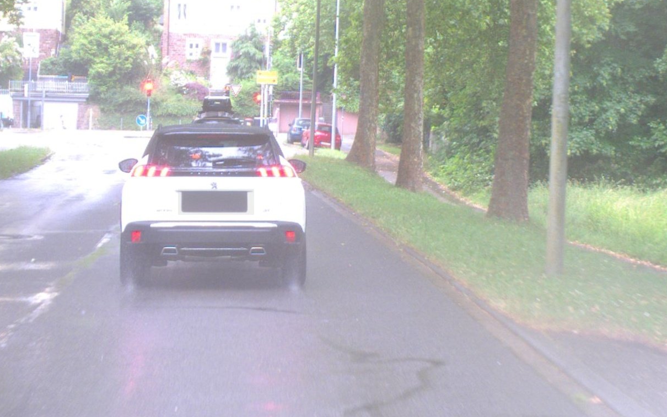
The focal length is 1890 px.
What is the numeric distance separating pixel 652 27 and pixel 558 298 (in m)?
53.3

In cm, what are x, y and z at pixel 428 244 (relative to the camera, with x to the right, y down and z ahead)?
(117, 43, 2328)

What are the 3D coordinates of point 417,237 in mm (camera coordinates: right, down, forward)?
(1099, 380, 24893)

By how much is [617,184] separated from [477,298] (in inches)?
1798

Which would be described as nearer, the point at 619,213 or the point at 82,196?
the point at 82,196

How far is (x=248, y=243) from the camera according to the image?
55.4ft

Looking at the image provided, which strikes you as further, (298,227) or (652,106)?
(652,106)

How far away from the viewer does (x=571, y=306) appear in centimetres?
1516

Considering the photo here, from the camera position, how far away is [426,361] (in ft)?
40.9

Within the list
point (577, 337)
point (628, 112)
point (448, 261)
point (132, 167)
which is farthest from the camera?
point (628, 112)

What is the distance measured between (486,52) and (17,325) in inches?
2012

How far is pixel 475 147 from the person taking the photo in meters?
76.4

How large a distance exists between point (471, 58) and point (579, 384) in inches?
2118

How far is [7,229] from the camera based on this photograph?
1690 centimetres

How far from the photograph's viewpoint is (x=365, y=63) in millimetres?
63103

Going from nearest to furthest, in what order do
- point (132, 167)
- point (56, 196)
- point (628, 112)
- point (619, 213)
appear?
1. point (56, 196)
2. point (132, 167)
3. point (619, 213)
4. point (628, 112)

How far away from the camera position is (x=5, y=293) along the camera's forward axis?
1685cm

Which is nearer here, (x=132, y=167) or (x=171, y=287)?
(x=171, y=287)

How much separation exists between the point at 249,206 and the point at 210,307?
0.96 m

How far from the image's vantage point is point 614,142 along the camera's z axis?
66.9m

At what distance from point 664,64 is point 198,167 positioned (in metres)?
53.8

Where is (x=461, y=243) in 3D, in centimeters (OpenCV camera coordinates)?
(151, 40, 2237)

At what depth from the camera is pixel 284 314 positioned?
16.9 metres
